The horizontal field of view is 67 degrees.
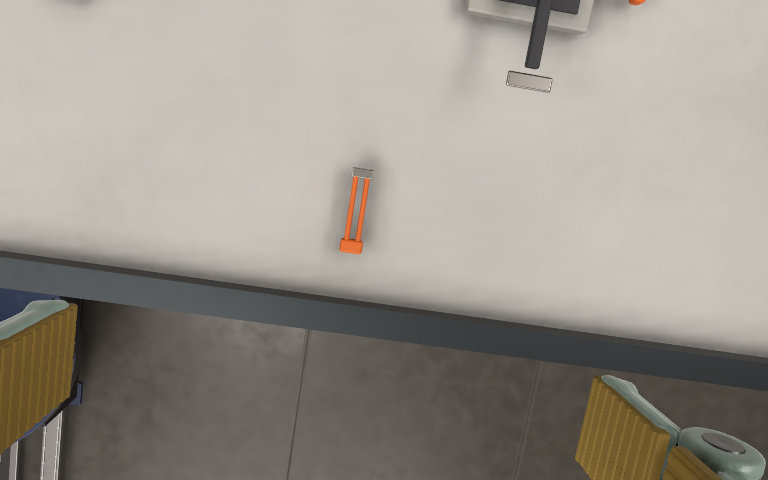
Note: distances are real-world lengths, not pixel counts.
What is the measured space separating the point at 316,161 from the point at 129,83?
0.189 metres

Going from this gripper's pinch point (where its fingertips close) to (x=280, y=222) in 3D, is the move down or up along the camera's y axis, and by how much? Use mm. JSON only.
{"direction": "up", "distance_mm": 67}

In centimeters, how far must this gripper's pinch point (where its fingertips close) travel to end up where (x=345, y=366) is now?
130.0

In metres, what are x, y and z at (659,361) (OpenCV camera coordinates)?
(0.286, 0.126, 0.597)

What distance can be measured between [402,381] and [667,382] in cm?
70.4

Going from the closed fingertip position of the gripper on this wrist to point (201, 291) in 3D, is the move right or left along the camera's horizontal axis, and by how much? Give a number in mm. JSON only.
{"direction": "left", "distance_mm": 162}

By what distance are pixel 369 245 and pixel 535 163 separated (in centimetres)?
18.6

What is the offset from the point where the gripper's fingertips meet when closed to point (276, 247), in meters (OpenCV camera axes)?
(-0.092, -0.042, 0.378)

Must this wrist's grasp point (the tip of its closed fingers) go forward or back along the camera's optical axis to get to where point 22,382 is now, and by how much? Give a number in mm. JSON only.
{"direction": "back", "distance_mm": 38}

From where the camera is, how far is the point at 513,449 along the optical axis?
60.35 inches

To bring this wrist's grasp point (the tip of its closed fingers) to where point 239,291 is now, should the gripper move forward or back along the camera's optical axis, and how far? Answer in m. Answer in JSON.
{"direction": "forward", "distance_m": 0.361}

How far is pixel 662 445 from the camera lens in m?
0.163

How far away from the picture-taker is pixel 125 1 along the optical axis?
20.84 inches

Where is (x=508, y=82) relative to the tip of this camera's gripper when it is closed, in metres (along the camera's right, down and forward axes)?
(0.123, -0.186, 0.298)

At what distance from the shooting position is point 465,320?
582 mm

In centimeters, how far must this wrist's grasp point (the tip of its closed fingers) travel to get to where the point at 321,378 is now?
131.4

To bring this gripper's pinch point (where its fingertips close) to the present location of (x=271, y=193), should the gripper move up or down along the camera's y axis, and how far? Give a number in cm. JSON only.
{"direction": "up", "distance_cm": 9.6}

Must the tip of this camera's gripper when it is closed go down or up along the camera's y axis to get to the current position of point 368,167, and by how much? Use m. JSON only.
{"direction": "up", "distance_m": 0.121}

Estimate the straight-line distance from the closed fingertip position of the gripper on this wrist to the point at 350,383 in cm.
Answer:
131.8

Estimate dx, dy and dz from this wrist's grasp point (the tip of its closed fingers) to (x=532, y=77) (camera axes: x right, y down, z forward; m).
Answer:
(0.144, -0.190, 0.299)
